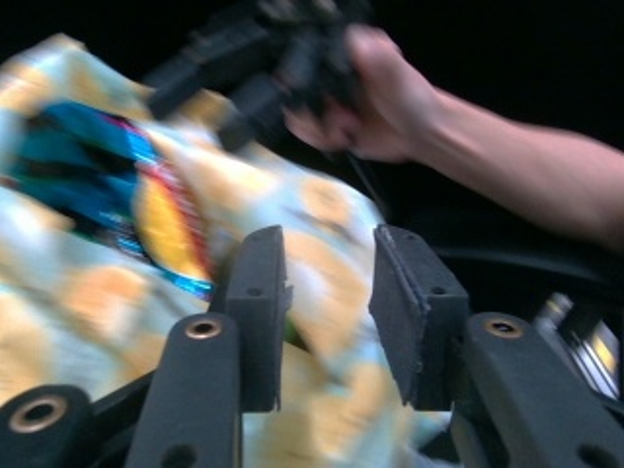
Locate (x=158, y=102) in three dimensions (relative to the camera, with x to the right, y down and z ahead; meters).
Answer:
(-0.086, -0.073, 0.231)

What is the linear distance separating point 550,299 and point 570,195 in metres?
0.121

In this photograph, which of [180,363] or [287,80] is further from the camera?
[287,80]

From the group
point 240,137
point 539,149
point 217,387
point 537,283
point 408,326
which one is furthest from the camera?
point 537,283

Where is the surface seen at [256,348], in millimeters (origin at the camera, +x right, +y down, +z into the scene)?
(-10, 21, 77)

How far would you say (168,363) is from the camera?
0.063m

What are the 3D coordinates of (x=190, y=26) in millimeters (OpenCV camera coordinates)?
(-307, -522, 1043)

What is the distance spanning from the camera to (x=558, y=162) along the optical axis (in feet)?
1.154

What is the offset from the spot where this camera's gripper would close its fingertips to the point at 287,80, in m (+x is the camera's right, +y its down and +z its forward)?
(-0.016, -0.086, 0.102)

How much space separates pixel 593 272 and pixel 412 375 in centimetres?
36.9

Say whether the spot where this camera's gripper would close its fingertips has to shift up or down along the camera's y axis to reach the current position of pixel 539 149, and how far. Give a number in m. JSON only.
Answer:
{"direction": "up", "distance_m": 0.076}

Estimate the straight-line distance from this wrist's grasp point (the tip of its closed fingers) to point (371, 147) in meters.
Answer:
0.241

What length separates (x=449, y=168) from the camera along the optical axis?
35.1 cm

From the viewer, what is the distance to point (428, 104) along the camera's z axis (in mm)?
312

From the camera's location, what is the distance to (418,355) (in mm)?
82

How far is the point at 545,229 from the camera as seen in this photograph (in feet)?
1.300

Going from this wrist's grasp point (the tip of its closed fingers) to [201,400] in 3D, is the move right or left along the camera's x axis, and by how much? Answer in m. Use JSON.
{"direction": "left", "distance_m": 0.018}

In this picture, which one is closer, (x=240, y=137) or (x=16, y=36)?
(x=240, y=137)

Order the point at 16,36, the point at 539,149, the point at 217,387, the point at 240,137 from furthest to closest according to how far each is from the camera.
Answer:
the point at 16,36 → the point at 539,149 → the point at 240,137 → the point at 217,387

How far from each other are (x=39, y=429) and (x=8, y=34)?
1439mm

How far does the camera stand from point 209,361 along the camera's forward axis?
0.208 feet

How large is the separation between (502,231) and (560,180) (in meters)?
0.073

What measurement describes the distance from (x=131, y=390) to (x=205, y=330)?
1.5 centimetres

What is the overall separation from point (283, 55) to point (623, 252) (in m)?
0.332

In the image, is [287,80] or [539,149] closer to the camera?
[287,80]

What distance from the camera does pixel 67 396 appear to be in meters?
0.059

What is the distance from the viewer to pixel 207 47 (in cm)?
25.1
